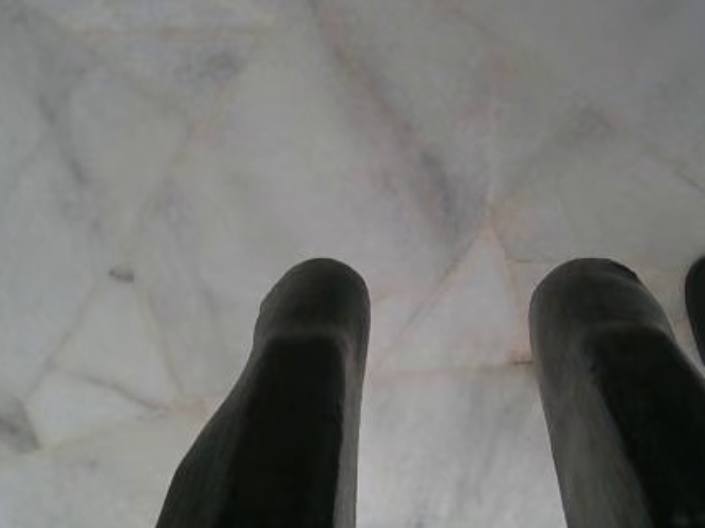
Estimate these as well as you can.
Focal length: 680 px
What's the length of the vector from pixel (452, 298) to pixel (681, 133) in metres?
0.250
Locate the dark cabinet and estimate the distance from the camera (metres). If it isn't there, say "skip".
skip
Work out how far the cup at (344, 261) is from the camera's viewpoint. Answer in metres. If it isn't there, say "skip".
skip
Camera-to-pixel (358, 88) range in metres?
0.658
